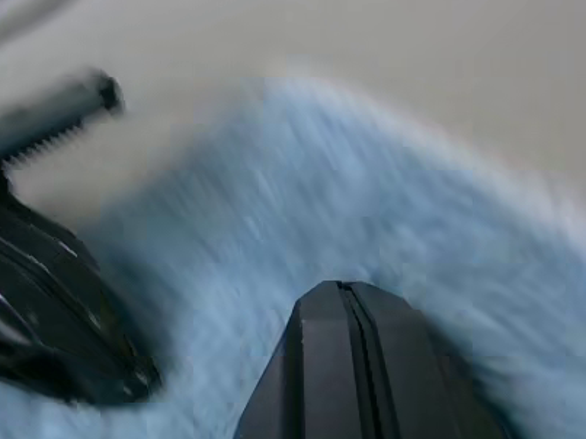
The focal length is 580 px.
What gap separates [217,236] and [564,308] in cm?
6.6

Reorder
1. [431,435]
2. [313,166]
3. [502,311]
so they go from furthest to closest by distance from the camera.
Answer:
1. [313,166]
2. [502,311]
3. [431,435]

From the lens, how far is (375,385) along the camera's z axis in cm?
6.8

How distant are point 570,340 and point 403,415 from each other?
31 mm

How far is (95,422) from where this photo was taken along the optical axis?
99mm

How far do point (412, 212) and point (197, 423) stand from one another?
5.3 centimetres

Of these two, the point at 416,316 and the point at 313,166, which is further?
the point at 313,166

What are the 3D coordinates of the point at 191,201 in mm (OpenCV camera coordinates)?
(-23, -4, 129)

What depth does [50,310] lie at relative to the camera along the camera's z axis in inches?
4.30

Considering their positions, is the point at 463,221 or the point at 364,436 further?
the point at 463,221

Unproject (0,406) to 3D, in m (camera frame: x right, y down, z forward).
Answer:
(-0.061, 0.039, 0.116)

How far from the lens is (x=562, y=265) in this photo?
8.7cm

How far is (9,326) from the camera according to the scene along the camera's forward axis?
10.6 centimetres

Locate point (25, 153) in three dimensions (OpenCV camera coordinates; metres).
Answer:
(-0.066, -0.016, 0.140)

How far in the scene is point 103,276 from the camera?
121mm

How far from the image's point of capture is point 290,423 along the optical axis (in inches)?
2.56

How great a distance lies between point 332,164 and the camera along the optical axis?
0.394ft

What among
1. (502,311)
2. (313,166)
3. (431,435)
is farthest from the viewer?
(313,166)

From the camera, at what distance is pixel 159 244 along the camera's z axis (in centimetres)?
12.3

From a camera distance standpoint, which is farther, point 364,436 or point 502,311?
point 502,311

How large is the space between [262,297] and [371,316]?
0.104ft

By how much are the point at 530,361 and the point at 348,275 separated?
0.033m

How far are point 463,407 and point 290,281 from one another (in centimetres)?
4.5
